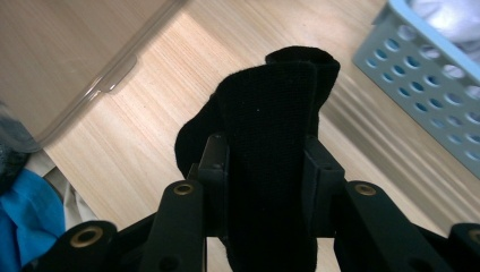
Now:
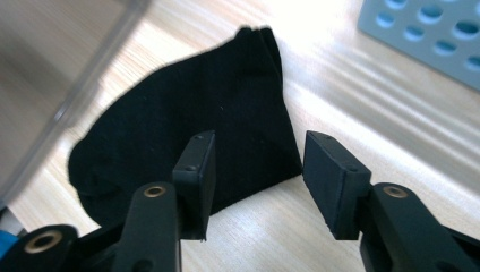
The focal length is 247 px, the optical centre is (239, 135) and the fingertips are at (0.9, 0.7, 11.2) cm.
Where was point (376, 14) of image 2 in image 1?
[366, 58]
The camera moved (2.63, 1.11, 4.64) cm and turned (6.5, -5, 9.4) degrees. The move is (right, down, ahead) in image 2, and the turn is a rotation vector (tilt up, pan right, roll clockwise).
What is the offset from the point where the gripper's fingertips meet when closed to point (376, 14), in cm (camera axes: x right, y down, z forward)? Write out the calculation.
Same point in image 1: (366, 58)
Lens distortion: small
Without the rotation = (366, 58) rotated by (-6.5, 5, -9.4) degrees = (377, 63)
Parallax in y = 63 - 14 = 49 px
Pixels from centre = 63 - 135 = -72 px
Depth = (focal length * move down - pixels from centre * move ahead) / parallax = (247 * 1.11 - (-72) * 4.64) / 49 = (274.17 - (-334.08)) / 49 = 608.25 / 49 = 12.4 cm
Right of the camera: about 7.0 cm
Down from the camera: about -6.2 cm
From the fingertips = (right, down, depth) - fingertips = (7.0, -6.2, 12.4) - (0.9, 0.7, 11.2) = (6.1, -6.9, 1.2) cm
Would the fingertips close on that exact spot? no
